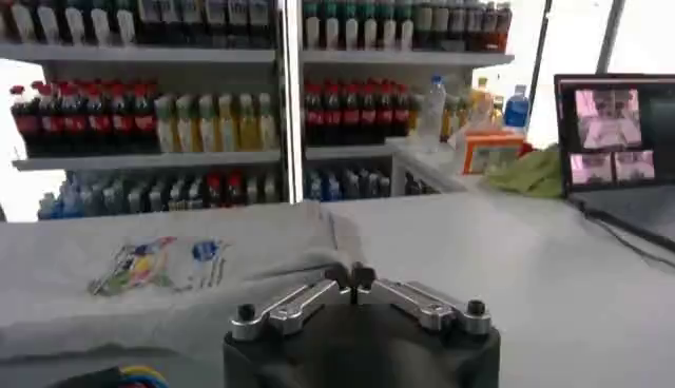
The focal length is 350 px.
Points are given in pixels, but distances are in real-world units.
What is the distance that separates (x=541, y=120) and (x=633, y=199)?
67.04 inches

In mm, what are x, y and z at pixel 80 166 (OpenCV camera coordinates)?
(-886, -114, 1165)

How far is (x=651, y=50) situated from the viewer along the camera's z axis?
87.23 inches

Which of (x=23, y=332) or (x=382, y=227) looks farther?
(x=382, y=227)

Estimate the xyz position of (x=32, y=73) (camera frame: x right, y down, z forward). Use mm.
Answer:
(-1288, -528, 1429)

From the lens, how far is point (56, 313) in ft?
1.131

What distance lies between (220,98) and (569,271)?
1.189 m

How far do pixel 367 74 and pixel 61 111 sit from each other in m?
1.204

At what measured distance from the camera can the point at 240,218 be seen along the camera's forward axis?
56.6 cm

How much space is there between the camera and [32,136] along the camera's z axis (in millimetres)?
1143

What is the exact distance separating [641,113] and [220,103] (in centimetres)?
119.8

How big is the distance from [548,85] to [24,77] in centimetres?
280.8

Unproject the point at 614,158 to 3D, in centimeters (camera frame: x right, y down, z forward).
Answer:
(56.3, -8.4, 69.7)

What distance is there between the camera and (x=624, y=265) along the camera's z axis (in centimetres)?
45.3

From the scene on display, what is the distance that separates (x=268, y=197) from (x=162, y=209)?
39.8cm

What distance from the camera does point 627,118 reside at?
0.706 meters

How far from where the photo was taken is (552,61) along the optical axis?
2.166 metres

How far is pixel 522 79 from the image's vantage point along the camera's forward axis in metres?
2.041

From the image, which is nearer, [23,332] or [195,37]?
[23,332]

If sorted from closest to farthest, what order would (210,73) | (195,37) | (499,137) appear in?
(499,137) < (195,37) < (210,73)

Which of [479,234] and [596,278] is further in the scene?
[479,234]

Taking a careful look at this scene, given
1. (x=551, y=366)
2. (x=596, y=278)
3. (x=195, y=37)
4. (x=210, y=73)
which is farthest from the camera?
(x=210, y=73)

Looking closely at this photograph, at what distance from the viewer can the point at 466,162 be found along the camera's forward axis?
82.8cm
